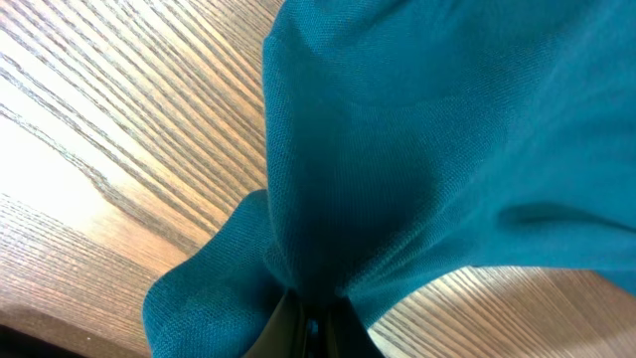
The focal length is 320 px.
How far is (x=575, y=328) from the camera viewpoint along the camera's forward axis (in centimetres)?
33.6

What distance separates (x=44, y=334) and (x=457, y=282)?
31.2 cm

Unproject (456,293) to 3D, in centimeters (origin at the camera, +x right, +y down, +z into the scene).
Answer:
(12.1, 10.1, 28.3)

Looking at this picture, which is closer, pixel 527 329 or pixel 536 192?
pixel 536 192

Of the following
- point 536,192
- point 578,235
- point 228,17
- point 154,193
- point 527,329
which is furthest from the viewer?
point 527,329

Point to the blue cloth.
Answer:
(427, 149)

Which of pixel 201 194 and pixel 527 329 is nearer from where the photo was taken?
pixel 201 194

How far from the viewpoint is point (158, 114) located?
18.9cm

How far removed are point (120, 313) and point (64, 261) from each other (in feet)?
0.17

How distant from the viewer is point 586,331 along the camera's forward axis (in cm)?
34.2

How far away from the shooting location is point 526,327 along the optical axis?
12.50 inches

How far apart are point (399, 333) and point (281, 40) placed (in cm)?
25.5

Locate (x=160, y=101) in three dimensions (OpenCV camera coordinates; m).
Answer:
(-0.092, -0.045, 0.187)

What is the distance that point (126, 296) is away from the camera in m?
0.22

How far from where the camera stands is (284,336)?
62 millimetres

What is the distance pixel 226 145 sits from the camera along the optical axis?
202mm

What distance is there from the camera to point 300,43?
184 mm

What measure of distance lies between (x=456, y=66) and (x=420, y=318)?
8.29 inches
